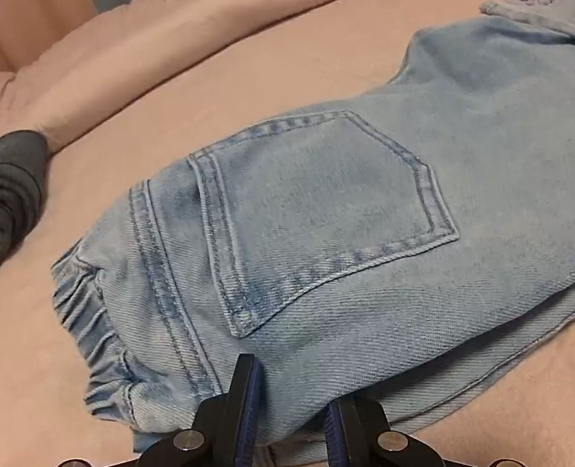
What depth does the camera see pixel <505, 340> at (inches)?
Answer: Roughly 4.2 inches from the viewpoint.
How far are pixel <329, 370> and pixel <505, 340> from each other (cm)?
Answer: My estimate is 5.9 centimeters.
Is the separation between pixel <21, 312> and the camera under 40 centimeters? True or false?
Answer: True
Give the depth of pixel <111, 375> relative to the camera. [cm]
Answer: 13.0 centimeters.
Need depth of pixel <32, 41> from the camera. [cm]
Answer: Estimated at 96.4 centimeters.
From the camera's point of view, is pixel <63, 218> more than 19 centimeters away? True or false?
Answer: True
